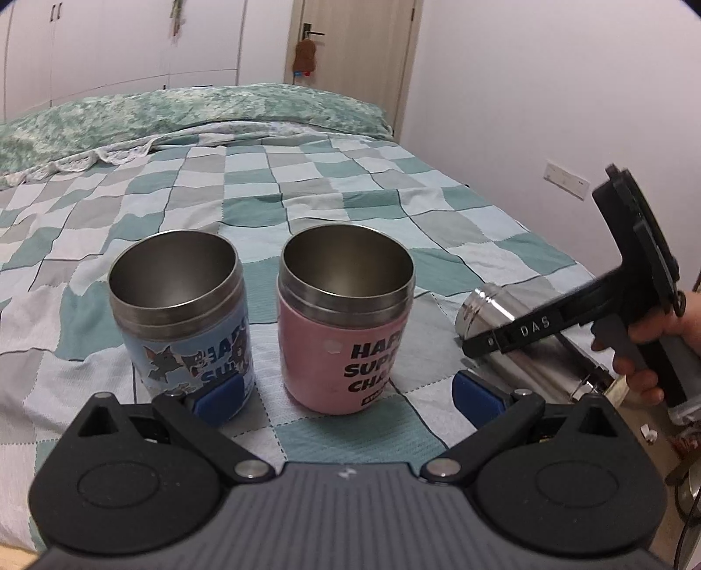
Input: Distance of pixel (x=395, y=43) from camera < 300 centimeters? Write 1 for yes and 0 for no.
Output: 1
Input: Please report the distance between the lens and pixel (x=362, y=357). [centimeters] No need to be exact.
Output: approximately 18 centimeters
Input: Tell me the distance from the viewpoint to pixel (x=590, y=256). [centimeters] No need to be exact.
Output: approximately 119 centimeters
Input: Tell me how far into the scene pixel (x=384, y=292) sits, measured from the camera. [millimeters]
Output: approximately 215 millimeters
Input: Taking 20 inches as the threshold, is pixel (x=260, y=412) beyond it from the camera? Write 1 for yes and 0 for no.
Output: 0
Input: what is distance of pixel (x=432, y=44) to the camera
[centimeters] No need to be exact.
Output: approximately 176 centimeters
